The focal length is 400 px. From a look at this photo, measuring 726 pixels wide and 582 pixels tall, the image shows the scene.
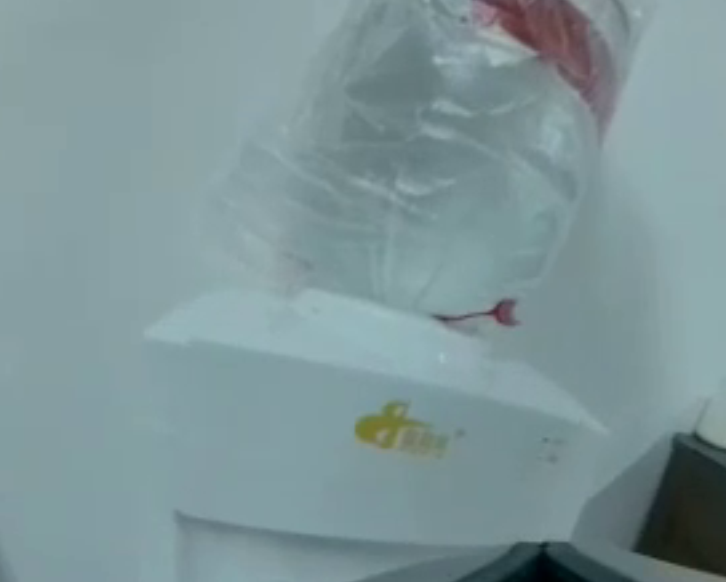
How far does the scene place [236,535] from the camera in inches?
9.46

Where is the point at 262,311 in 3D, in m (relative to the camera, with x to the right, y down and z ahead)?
(-0.064, 0.012, 0.276)

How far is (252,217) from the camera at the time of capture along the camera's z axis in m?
0.344

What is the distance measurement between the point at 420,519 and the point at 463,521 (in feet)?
0.094

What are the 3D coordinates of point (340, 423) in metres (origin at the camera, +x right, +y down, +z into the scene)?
(-0.015, 0.070, 0.218)

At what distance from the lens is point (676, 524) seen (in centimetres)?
51.5

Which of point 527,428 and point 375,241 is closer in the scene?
point 527,428

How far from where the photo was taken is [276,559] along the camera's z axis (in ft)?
0.810

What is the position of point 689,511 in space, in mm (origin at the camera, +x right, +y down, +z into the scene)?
(564, 404, 491)

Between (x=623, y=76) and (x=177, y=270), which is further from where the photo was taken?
(x=177, y=270)

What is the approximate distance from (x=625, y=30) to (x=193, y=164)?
456 millimetres

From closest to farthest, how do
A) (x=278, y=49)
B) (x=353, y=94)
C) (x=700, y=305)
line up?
(x=353, y=94) < (x=278, y=49) < (x=700, y=305)

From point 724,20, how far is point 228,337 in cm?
90.2

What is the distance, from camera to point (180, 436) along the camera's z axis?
0.219 metres

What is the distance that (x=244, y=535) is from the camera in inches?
9.48

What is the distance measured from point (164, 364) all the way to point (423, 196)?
0.173 meters

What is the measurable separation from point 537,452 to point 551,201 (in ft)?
0.594

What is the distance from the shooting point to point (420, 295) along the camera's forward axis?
297mm

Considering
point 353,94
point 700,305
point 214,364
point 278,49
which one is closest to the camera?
point 214,364

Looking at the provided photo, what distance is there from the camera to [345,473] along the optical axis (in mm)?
221

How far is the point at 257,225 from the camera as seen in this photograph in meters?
0.341

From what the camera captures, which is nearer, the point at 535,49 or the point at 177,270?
the point at 535,49

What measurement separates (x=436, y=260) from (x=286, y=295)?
0.118 meters
